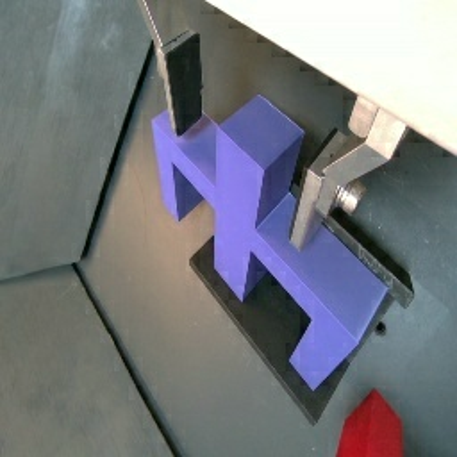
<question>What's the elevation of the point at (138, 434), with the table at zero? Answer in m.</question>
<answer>~0.021 meters</answer>
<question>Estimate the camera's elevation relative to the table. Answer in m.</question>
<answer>~0.209 meters</answer>
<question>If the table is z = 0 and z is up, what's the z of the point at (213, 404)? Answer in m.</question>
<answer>~0.000 meters</answer>
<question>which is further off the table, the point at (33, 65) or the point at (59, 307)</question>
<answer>the point at (33, 65)</answer>
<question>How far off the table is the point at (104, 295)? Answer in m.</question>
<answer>~0.000 meters</answer>
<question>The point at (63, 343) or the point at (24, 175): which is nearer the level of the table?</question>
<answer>the point at (63, 343)</answer>
